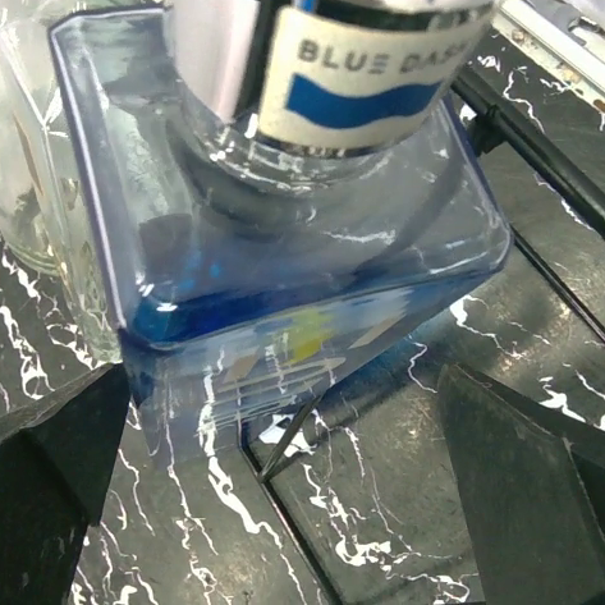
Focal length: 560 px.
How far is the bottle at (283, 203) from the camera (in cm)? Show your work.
Real span: about 6.2 cm
Edge pixels: (92, 243), (476, 164)
Span in the image = sqrt((476 - 92)^2 + (243 - 164)^2) = 392 px
Depth = focal length * real span / span in the image = 560 * 6.2 / 392 = 8.9 cm
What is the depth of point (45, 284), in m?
0.42
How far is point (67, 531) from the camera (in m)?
0.11
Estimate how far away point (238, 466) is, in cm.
33.6
